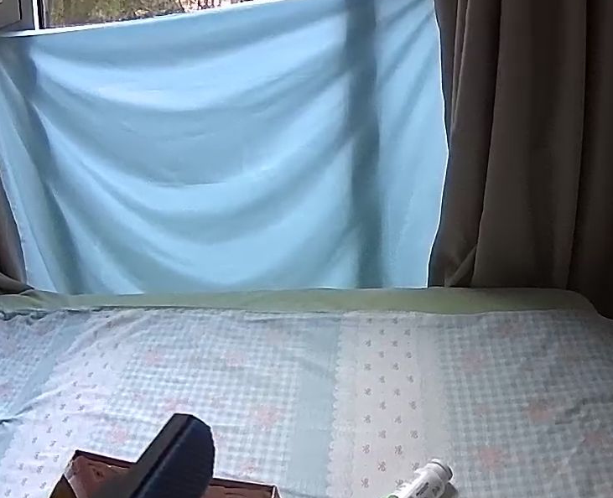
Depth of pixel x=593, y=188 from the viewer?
0.887 m

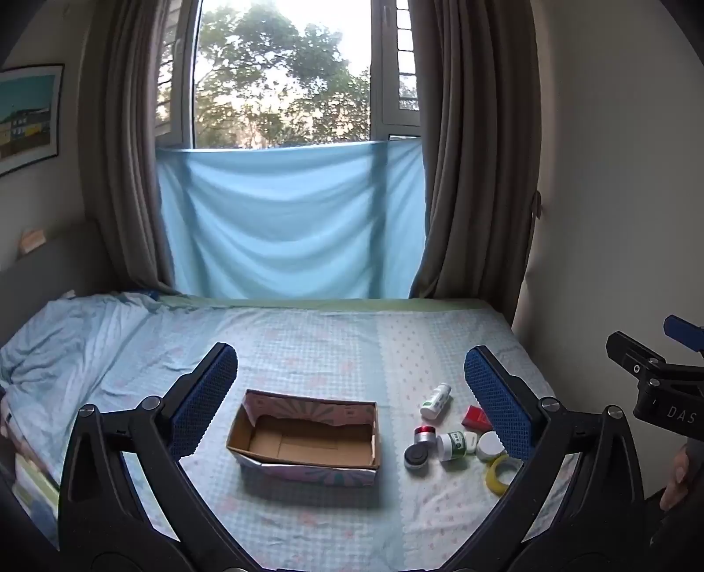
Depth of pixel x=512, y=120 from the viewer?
0.761 m

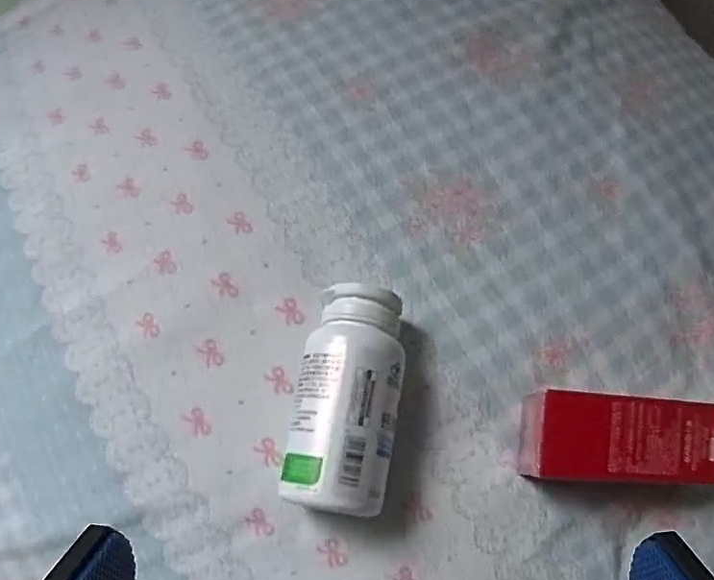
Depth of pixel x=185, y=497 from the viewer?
0.277 m

